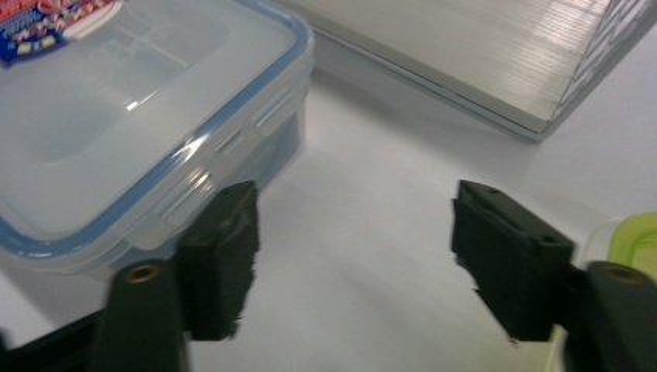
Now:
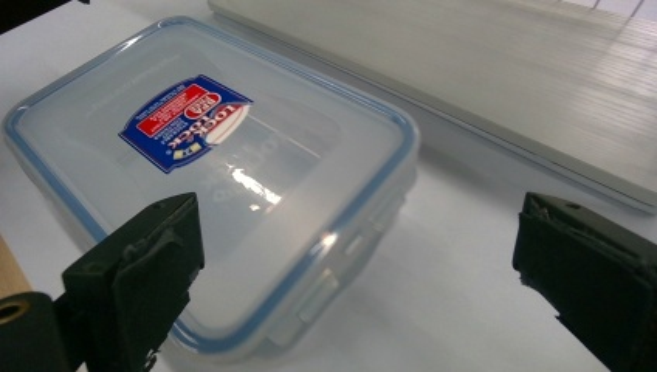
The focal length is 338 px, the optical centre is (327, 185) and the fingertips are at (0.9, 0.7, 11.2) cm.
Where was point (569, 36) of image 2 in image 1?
out of view
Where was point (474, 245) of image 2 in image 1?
[383, 174]
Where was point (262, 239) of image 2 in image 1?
[118, 141]
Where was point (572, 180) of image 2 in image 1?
[473, 112]
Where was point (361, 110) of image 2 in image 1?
[252, 14]
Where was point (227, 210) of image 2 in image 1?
[79, 108]
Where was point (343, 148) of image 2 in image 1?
[228, 48]
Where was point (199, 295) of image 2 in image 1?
[34, 195]
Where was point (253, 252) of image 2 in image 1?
[106, 154]
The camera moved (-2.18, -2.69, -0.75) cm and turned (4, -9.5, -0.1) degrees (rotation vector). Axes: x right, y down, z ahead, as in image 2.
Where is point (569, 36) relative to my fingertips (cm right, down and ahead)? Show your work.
Same point in image 1: out of view, so can't triangulate
Estimated depth ≈ 24.3 cm
Right of the camera ≈ 17.6 cm
Down from the camera ≈ -10.9 cm
Offset = (right, down, depth) - fingertips = (17.6, -10.9, 24.3) - (0.9, 0.7, 11.2) = (16.7, -11.6, 13.1) cm
Between the fingers? no
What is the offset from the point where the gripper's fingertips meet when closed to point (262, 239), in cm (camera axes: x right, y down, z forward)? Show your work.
Same point in image 1: (118, 141)
Lens distortion: small
With the camera's turn undone = (118, 141) rotated by (-4, 9.5, 0.1) degrees = (190, 167)
Parallax in x = 190 - 262 = -72 px
Pixels from centre = 190 - 327 = -137 px
Depth = (focal length × move right - pixels from centre × move ahead) / parallax = (338 × (-2.18) - (-137) × (-0.75)) / (-72) = (-736.84 - 102.75) / (-72) = -839.59 / (-72) = 11.7 cm
Right of the camera = (x - centre x) × depth / focal length = (262 - 327) × 11.7 / 338 = -2.2 cm
Down from the camera = (y - centre y) × depth / focal length = (239 - 185) × 11.7 / 338 = 1.9 cm
Offset = (right, down, depth) - fingertips = (-2.2, 1.9, 11.7) - (0.9, 0.7, 11.2) = (-3.1, 1.2, 0.5) cm
Between the fingers? maybe
